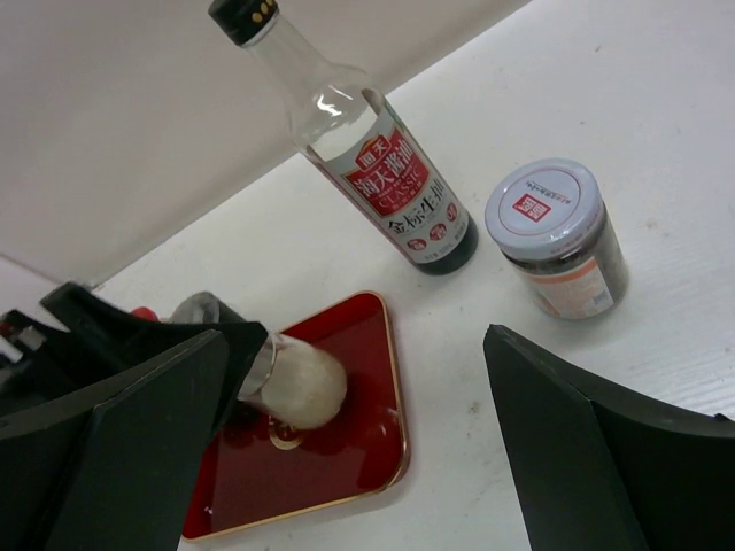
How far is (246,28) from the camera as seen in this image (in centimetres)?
23.1

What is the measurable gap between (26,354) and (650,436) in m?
0.234

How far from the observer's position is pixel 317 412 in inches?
13.66

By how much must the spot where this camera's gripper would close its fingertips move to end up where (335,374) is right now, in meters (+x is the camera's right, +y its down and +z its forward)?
(-0.022, 0.056, 0.209)

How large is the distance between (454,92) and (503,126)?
3.94 inches

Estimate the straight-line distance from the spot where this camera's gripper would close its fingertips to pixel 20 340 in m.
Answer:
0.157

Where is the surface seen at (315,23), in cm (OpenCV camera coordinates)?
(-6.5, -30.6, 53.5)

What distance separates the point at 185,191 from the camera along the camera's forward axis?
72.9cm

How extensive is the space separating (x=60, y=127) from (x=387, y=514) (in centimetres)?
65.9

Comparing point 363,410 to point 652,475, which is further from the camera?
point 363,410

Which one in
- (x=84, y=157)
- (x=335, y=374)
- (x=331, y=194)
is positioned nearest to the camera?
(x=335, y=374)

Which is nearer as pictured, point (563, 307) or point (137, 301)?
point (563, 307)

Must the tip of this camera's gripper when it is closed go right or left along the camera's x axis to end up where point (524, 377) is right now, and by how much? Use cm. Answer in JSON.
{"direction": "right", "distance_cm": 4.3}

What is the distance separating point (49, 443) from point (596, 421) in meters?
0.087

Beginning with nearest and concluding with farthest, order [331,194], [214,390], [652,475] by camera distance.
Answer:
[652,475]
[214,390]
[331,194]

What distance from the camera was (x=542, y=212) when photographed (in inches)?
9.53

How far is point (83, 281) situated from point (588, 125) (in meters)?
0.940

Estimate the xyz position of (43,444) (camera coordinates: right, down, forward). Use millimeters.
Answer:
(-48, 24, 66)

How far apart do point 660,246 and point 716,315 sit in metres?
0.056

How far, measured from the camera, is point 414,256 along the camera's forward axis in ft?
1.185

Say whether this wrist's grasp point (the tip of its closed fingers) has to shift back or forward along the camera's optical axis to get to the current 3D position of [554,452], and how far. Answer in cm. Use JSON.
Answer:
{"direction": "back", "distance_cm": 5.5}

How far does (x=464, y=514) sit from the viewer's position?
11.10 inches

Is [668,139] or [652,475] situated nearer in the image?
[652,475]

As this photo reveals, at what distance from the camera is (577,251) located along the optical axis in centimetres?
23.9

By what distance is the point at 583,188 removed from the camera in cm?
23.5

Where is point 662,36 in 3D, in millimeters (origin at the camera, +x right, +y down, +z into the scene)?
(247, -206, 377)

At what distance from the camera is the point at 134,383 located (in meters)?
0.096
